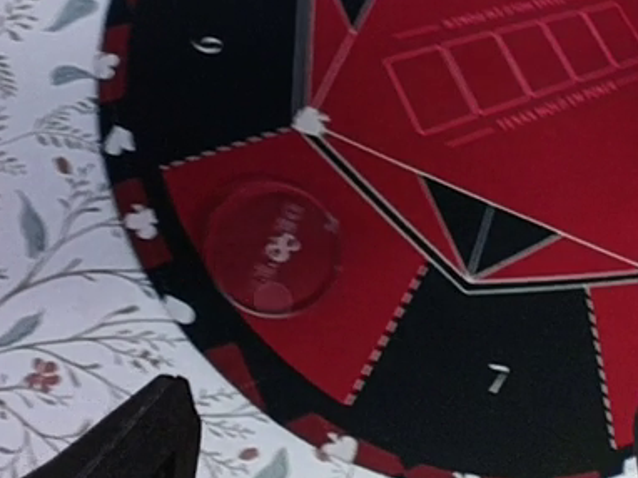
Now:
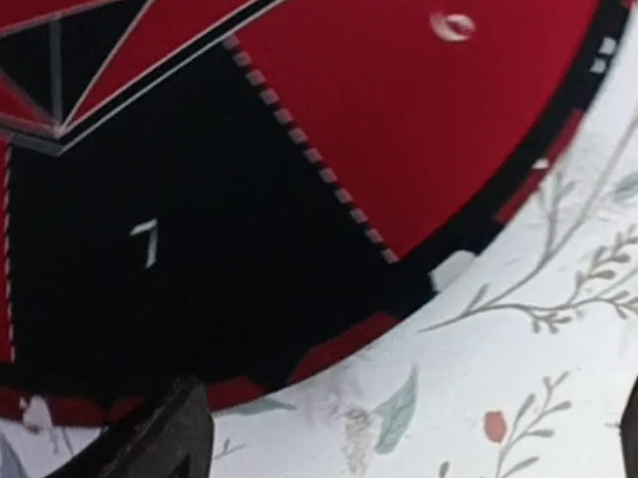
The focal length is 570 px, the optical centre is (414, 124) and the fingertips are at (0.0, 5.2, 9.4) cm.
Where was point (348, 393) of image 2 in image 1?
out of view
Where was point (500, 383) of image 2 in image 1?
out of view
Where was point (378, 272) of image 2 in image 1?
[604, 449]
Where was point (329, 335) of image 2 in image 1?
[567, 473]
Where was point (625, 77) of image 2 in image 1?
out of view
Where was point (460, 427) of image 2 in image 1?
out of view
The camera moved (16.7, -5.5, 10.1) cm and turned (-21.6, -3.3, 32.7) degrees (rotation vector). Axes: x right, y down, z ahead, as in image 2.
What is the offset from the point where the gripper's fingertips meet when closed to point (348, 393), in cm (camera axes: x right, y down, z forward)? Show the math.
Same point in image 1: out of view, so can't triangulate
Estimated depth ≈ 16.1 cm
Right of the camera ≈ -2.0 cm
Down from the camera ≈ 8.3 cm
From the fingertips = (right, down, depth) - fingertips = (-2.0, 8.3, 16.1) - (0.0, 5.2, 9.4) = (-2.0, 3.1, 6.7) cm
If I closed now, would that point be between the fingertips? no
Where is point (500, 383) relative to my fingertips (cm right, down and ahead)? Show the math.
Same point in image 1: out of view, so can't triangulate
Estimated depth ≈ 16.4 cm
Right of the camera ≈ 2.7 cm
Down from the camera ≈ 8.1 cm
From the fingertips = (right, down, depth) - fingertips = (2.7, 8.1, 16.4) - (0.0, 5.2, 9.4) = (2.7, 2.9, 7.0) cm
If I closed now, would that point be between the fingertips? no
